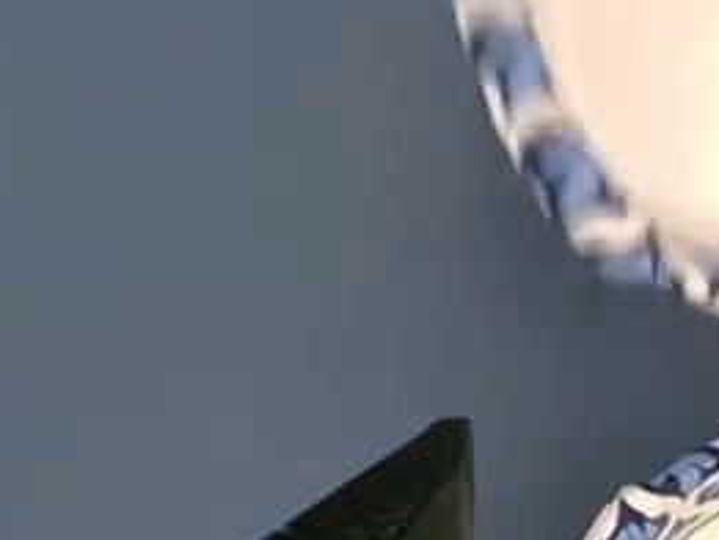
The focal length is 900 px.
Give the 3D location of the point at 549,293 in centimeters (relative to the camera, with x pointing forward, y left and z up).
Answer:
(30.1, -6.5, -0.8)

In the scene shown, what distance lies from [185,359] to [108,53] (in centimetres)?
10.5

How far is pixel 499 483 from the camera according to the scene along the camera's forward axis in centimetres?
28.7

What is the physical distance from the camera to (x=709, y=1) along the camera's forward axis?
23.2cm

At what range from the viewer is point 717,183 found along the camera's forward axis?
22.3cm

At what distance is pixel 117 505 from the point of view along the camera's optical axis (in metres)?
0.29

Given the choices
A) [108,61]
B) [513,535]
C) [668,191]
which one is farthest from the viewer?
[108,61]

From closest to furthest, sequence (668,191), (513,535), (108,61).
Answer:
(668,191)
(513,535)
(108,61)

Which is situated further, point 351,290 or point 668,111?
point 351,290

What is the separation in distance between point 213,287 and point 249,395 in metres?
0.04

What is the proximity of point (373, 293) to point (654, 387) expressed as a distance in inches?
3.96

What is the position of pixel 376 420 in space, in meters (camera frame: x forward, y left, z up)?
(0.293, -0.006, -0.048)

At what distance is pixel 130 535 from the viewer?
28.7cm

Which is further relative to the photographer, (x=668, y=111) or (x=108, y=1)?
(x=108, y=1)

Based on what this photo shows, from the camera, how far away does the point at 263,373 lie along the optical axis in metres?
0.30

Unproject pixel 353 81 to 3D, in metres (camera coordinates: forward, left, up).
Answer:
(0.318, 0.000, 0.065)

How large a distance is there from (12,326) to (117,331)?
1.17 inches

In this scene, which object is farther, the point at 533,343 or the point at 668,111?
the point at 533,343

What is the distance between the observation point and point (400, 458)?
9.3 cm

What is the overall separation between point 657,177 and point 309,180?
0.419 feet

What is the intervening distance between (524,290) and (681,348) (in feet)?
0.19

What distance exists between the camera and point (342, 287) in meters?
0.30

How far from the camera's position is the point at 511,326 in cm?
29.9
